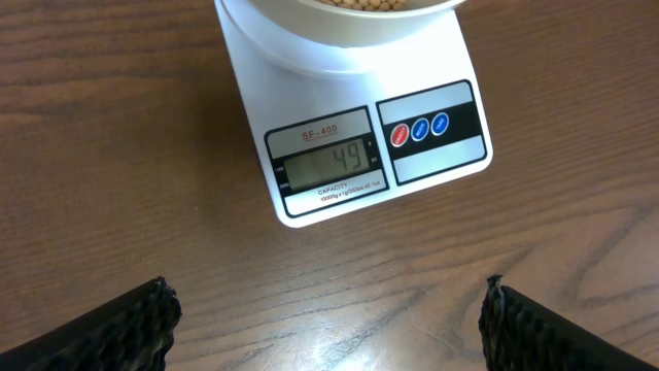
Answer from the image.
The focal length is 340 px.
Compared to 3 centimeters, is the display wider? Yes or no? No.
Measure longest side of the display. The true length of the display, not its pixel size, is 5.1 centimeters.
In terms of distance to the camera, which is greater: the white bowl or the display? Comparing the white bowl with the display, the object at greater depth is the display.
